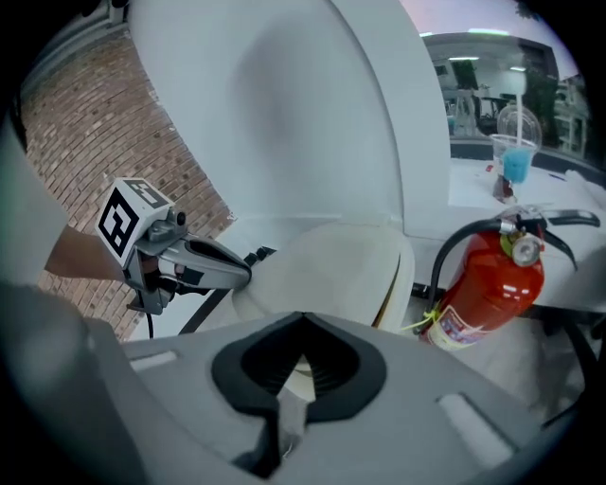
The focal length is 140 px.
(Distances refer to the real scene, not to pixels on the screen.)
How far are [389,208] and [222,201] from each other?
100.9 centimetres

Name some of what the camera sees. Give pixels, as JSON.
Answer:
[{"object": "clear cup", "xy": [517, 142]}]

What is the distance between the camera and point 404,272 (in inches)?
6.24

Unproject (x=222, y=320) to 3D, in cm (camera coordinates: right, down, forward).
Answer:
(-51.3, 49.6, 76.8)

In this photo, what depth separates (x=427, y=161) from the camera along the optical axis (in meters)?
0.180

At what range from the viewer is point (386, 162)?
244 millimetres

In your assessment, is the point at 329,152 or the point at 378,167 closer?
the point at 378,167

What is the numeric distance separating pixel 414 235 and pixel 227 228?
3.453 feet

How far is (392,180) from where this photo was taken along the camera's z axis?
26.3 centimetres

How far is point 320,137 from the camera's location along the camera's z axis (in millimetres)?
284

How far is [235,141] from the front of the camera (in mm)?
430

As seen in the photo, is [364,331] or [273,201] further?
[273,201]

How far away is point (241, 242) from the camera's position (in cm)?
101.1

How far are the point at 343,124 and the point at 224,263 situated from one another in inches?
12.84

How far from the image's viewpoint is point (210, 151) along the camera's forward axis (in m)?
0.558

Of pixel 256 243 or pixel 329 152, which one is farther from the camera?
pixel 256 243

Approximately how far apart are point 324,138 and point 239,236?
35.60 inches

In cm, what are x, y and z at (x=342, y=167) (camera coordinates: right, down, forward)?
(9.0, -17.8, 31.1)
